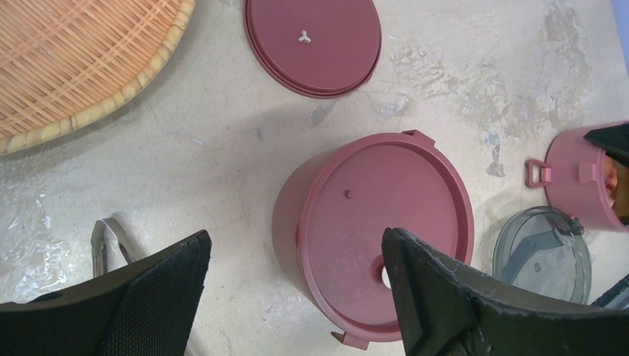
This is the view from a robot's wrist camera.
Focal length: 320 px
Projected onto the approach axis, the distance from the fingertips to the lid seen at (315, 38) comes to 22.4 centimetres.
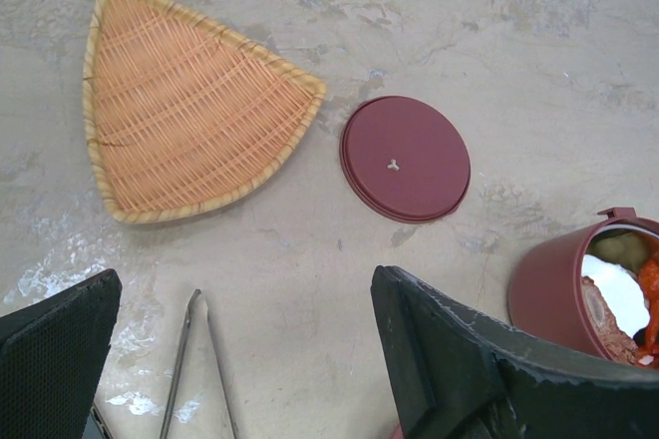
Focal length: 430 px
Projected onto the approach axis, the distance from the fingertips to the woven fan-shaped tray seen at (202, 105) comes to 27.5 centimetres.
